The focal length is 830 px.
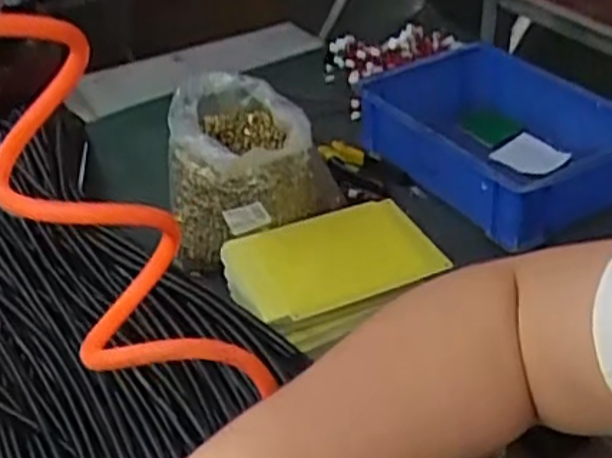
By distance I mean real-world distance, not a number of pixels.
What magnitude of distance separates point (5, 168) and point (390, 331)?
7.10 inches

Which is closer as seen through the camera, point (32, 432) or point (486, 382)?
point (486, 382)

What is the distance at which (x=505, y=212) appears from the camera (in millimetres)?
824

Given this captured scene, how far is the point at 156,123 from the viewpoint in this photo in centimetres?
86.7

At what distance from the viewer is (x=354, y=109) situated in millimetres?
1015

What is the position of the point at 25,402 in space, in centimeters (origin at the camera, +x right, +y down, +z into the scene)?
(-21.7, 13.5, 65.0)

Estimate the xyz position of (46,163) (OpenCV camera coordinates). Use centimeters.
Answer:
(-25.7, -6.5, 83.2)

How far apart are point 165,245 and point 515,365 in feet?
0.557

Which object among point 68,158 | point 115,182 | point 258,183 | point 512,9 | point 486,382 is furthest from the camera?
point 512,9

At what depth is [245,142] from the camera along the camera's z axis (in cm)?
81.7

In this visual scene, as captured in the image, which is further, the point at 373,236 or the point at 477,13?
the point at 477,13

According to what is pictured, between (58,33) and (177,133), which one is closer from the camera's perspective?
(58,33)

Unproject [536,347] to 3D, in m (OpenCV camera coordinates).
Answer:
(0.107, 0.055, 0.382)

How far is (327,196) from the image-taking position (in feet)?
2.659

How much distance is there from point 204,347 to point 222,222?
44.1 cm

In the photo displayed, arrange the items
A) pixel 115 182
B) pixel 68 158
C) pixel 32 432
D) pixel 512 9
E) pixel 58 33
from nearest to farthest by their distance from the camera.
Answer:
pixel 58 33
pixel 32 432
pixel 68 158
pixel 115 182
pixel 512 9

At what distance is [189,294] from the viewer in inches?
27.33

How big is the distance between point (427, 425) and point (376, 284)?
0.420m

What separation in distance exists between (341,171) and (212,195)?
196 mm

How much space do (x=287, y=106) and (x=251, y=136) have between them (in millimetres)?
64

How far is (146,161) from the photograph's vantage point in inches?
35.22

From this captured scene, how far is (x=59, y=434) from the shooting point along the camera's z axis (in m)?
0.634

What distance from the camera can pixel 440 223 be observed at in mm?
902
